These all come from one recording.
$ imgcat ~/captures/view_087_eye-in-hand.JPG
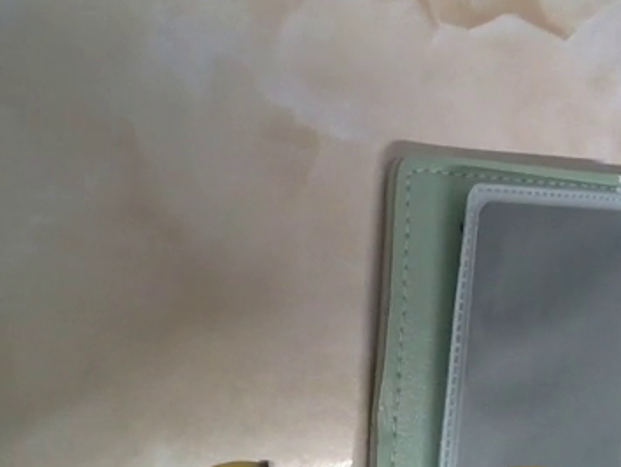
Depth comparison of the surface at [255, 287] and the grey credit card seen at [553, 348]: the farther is the grey credit card seen at [553, 348].
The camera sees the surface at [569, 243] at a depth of 6 in.
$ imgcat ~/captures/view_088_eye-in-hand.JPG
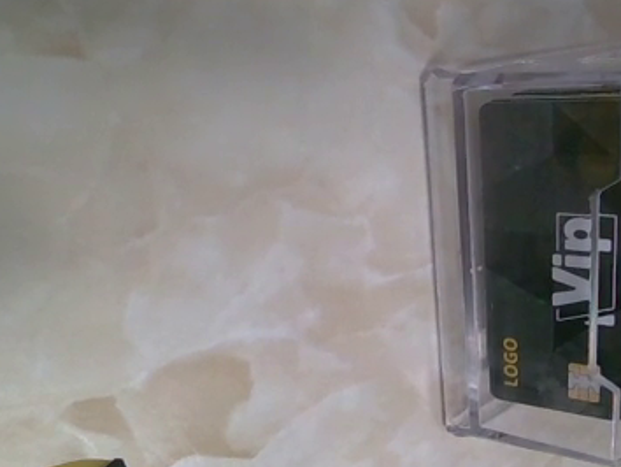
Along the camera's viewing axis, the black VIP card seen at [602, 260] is 6 in out.
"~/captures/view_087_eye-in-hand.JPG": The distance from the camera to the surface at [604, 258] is 6 in.
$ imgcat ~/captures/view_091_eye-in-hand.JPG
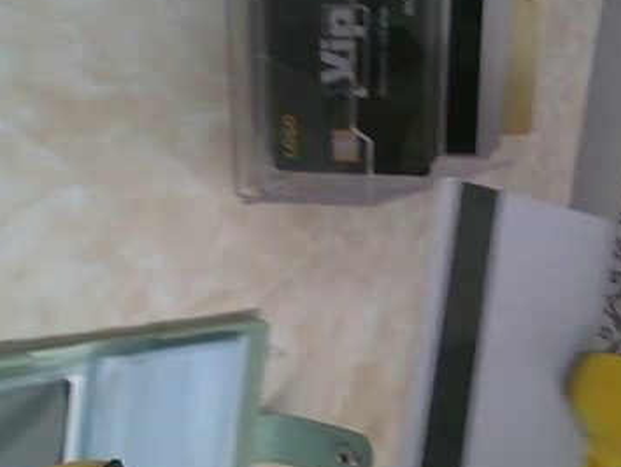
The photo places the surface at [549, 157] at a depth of 22 in.
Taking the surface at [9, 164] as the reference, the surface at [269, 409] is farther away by 4 in.
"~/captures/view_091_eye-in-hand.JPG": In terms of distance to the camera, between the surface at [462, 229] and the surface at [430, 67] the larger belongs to the surface at [430, 67].
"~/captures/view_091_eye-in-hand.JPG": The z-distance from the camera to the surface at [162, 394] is 9 in.
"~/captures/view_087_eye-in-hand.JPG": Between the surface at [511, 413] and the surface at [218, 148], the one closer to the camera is the surface at [218, 148].
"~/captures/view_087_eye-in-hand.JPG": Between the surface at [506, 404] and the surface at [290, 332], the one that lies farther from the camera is the surface at [506, 404].
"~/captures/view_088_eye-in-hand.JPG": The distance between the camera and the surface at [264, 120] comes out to 6 in.
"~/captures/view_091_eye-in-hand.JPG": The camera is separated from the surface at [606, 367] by 7 in.
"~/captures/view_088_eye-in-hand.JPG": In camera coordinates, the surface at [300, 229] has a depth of 6 in.
